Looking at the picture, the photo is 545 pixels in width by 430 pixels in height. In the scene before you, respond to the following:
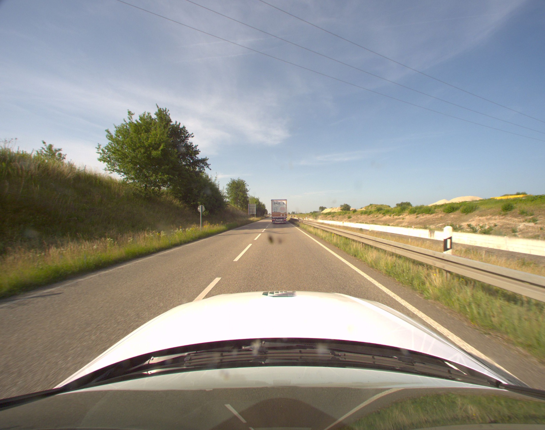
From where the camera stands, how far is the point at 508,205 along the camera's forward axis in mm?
42471

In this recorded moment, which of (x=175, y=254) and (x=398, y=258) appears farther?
(x=175, y=254)

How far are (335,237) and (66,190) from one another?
52.2ft

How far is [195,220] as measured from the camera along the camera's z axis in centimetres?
2377

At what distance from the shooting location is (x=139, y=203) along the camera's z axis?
17.8 metres

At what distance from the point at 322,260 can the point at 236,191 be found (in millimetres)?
64753

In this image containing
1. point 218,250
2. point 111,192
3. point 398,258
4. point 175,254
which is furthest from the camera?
point 111,192

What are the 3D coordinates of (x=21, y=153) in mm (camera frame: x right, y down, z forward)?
(-15092, -3514, 12080)

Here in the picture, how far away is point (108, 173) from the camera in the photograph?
16.6 metres

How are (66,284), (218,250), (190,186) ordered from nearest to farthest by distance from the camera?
(66,284) < (218,250) < (190,186)

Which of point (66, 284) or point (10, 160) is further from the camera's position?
point (10, 160)

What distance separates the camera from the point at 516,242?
2667 cm

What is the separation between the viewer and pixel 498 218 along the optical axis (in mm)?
41659

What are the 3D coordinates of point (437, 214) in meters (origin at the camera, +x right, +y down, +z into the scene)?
(47.02, 0.32, 59.63)

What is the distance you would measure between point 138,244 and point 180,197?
20053mm

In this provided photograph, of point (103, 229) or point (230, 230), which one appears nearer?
point (103, 229)

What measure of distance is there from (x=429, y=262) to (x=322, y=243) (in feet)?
21.1

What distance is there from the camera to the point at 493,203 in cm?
4814

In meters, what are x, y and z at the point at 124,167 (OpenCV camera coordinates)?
(-14.95, -4.56, 20.10)

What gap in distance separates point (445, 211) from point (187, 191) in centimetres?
6801

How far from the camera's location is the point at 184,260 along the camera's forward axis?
7.13 meters

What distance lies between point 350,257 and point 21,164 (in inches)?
700

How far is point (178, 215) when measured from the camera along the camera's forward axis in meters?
21.8
